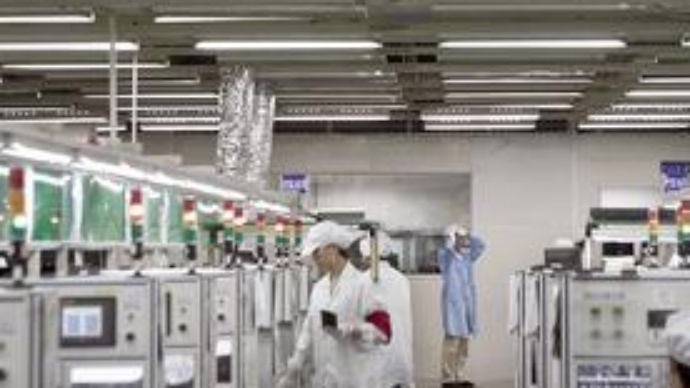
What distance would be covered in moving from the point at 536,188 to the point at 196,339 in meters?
18.3

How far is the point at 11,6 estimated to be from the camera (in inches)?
502

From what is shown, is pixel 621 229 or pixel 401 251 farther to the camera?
pixel 401 251

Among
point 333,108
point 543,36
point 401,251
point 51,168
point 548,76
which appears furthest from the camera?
point 401,251

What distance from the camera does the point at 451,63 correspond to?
18.1 metres

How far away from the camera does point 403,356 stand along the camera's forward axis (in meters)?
16.5

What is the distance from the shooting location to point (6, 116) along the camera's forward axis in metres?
21.7

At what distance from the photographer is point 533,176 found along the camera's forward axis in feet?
89.5

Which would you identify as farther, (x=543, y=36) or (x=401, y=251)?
(x=401, y=251)

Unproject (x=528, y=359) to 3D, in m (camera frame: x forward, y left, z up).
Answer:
(12.50, -1.18, -1.05)

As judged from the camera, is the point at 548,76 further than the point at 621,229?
Yes

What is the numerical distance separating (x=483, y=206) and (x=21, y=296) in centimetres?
2158

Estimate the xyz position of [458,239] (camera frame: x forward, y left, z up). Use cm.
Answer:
(2496, -146, -57)

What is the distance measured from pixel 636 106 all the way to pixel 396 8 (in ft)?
30.2

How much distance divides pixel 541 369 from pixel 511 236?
1787cm

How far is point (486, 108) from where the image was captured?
23843 mm

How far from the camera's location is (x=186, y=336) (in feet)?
30.1

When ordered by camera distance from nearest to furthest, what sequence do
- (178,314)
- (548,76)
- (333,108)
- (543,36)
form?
(178,314), (543,36), (548,76), (333,108)

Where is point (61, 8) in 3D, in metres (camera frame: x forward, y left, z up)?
(12.95, 1.88, 1.23)

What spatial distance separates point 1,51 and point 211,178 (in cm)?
349

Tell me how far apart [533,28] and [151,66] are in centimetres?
479

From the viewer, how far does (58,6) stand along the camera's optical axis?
12.8m

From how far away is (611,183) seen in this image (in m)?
27.3
